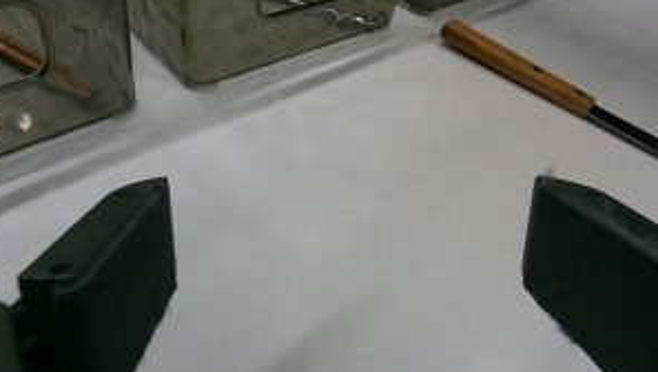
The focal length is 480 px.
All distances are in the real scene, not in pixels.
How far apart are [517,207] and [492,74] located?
0.111 metres

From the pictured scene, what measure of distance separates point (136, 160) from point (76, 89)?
0.116 feet

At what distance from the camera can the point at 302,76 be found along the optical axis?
254 millimetres

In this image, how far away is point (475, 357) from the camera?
160 mm

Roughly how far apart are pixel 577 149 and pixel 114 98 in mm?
227

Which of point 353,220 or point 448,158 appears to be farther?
point 448,158

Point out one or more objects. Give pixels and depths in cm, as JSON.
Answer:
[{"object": "wooden handle", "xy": [519, 69], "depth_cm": 28.1}]

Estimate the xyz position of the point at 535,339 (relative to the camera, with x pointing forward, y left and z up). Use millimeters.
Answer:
(169, -71, -53)

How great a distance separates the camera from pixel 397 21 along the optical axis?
317 mm

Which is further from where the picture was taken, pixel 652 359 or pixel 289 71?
pixel 289 71

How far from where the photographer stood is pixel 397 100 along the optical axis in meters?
0.254

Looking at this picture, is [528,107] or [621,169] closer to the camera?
[621,169]

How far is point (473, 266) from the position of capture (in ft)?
0.611

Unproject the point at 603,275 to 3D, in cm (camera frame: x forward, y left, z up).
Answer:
(8.0, -4.4, -1.4)

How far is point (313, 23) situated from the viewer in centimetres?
25.2

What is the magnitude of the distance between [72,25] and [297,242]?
0.367 ft

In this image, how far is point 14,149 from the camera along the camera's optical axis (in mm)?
178

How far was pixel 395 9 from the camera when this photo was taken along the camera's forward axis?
328 millimetres
